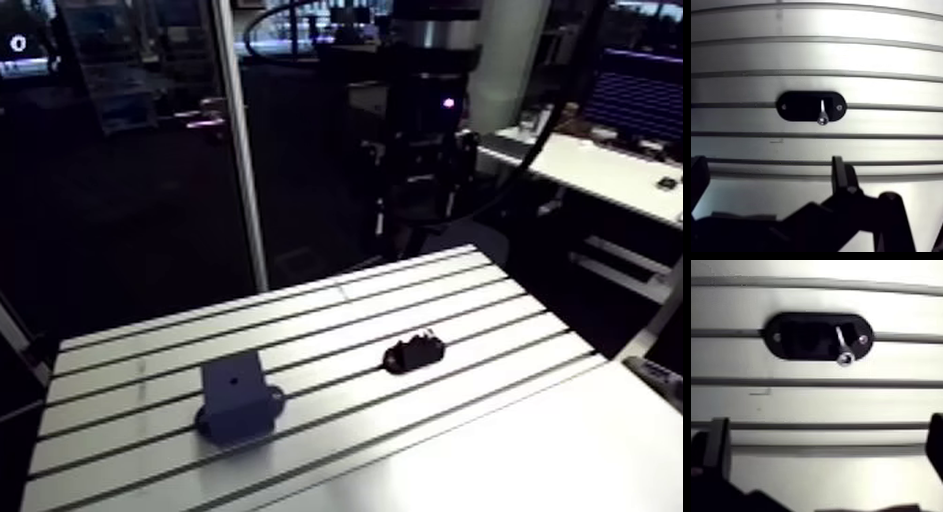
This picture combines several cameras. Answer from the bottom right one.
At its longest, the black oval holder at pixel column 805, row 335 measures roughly 0.11 metres.
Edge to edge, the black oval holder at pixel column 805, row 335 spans 0.04 metres.
